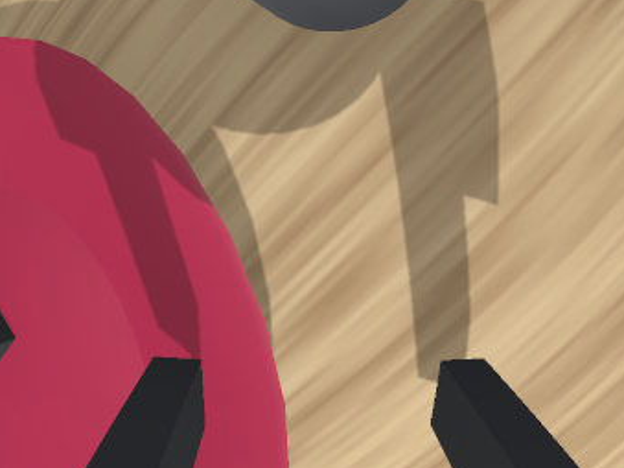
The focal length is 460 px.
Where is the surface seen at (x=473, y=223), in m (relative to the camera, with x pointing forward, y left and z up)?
(0.121, -0.045, 0.003)

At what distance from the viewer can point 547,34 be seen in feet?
0.366

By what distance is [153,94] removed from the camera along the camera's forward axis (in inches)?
5.44

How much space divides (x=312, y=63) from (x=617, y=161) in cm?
9.4

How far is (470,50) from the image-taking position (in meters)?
0.117

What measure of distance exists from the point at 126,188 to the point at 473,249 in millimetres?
101

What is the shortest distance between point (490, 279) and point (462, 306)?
11mm

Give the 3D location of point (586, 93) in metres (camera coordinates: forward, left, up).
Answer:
(0.111, -0.079, 0.041)

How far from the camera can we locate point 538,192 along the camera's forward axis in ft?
0.383

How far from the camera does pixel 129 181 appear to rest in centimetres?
12.3

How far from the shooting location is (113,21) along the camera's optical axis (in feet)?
0.457

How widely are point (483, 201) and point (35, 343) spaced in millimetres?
168

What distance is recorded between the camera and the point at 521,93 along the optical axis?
0.115 meters

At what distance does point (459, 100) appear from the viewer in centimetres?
11.9

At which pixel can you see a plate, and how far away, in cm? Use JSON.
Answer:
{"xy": [74, 297], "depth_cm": 14.7}
